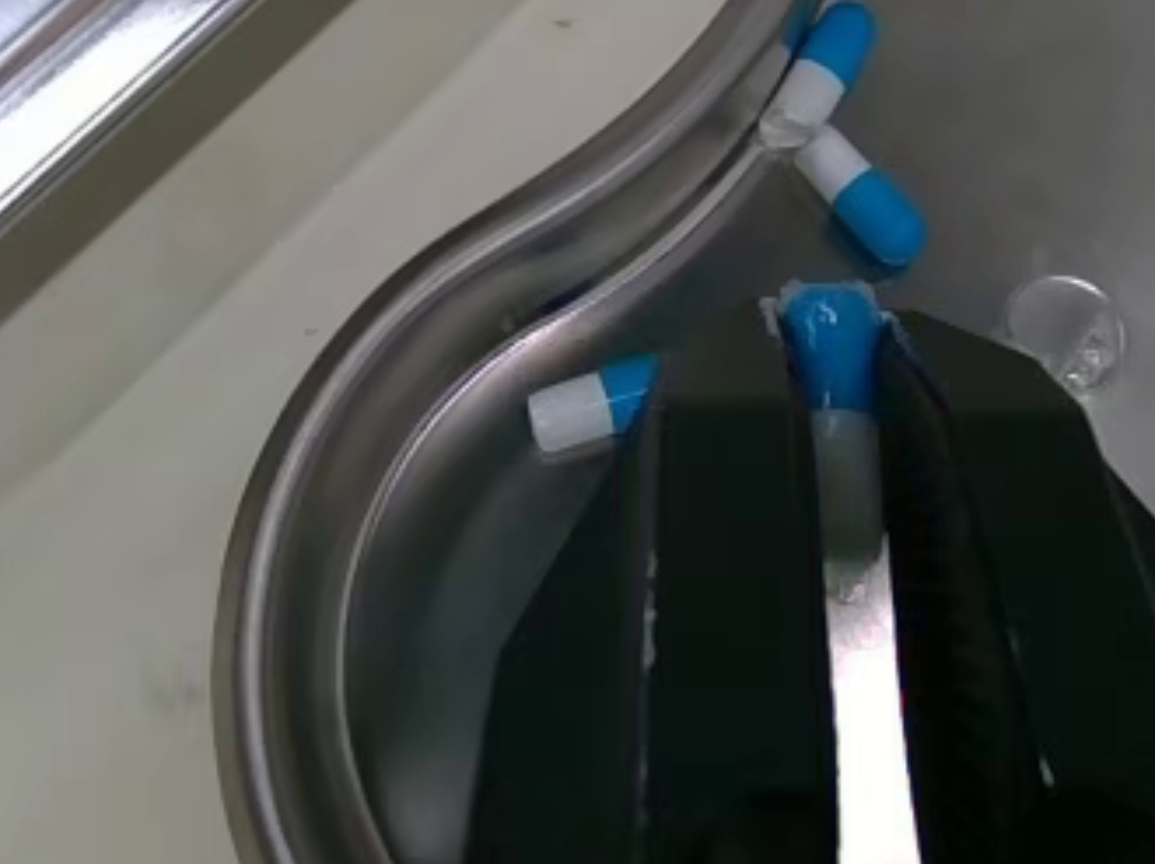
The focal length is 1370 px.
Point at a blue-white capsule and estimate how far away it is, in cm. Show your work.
Location: (838, 47)
Endpoints: (780, 149), (860, 6)
Size in the image = √((860 - 780)² + (149 - 6)²) = 164 px
True size ≈ 2.1 cm
Depth = focal length · true size / size in the image = 1370 · 2.1 / 164 = 17.5 cm
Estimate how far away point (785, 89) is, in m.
0.166
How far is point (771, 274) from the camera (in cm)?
16.5
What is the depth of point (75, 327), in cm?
16.0
